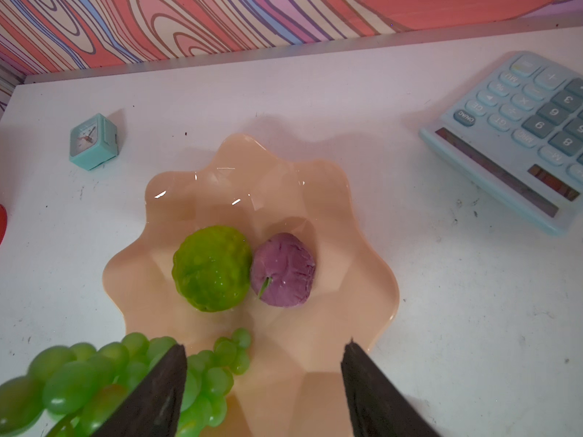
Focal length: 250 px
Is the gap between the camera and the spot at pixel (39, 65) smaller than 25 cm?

No

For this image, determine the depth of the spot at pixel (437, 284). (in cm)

22.9 cm

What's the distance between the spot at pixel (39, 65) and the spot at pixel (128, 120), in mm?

327 mm

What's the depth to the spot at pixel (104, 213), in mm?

323 mm

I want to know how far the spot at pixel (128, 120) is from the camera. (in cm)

36.0 cm

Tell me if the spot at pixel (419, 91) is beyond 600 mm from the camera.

No

